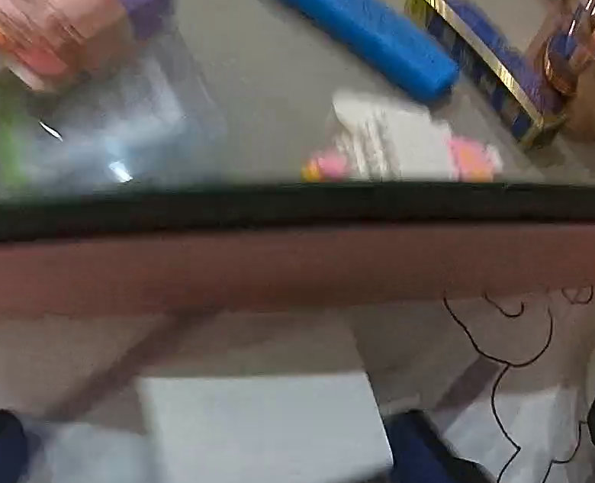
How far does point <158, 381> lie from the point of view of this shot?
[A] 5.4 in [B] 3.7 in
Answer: B
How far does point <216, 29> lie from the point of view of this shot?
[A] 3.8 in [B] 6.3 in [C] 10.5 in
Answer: B
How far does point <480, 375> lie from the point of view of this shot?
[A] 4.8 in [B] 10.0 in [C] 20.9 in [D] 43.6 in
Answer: A
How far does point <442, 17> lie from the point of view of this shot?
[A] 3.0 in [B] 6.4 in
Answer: B
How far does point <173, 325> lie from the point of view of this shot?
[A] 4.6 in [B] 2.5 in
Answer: A
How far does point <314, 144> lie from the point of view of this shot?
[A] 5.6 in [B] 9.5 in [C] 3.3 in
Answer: A
